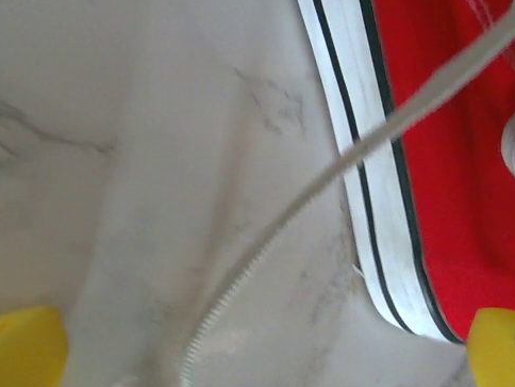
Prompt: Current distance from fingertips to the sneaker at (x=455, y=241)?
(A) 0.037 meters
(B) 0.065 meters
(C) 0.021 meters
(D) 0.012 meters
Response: (B)

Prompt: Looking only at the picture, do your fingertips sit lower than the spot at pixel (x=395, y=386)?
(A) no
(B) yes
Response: (A)

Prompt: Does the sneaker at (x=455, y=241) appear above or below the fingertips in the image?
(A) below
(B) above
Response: (B)

